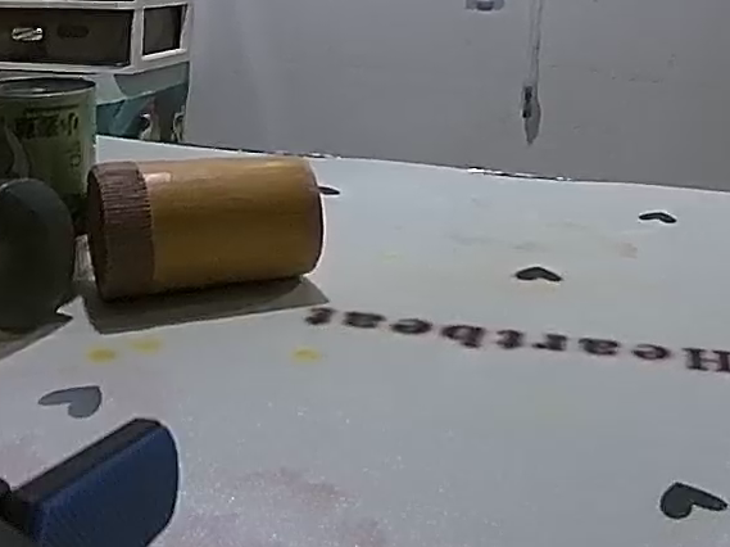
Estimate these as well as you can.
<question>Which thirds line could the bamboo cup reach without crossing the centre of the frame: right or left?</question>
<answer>left</answer>
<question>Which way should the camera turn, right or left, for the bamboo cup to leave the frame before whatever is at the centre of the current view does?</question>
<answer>right</answer>
